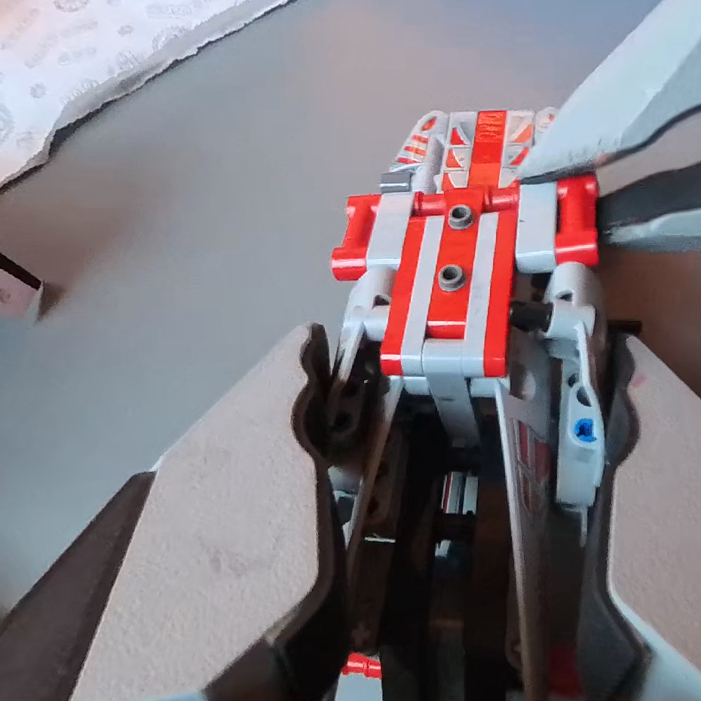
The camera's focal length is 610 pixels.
distance the spot at column 319, row 130 to the spot at column 463, row 286 (inches) ... 7.6
the spot at column 169, row 597 range from camera (inches) ... 3.0
lens-to-spot at column 319, row 130 distance (inches) ... 11.5
the spot at column 154, row 107 depth value (inches) ... 13.0
the spot at column 387, row 367 depth from viewpoint (inches) ... 4.6
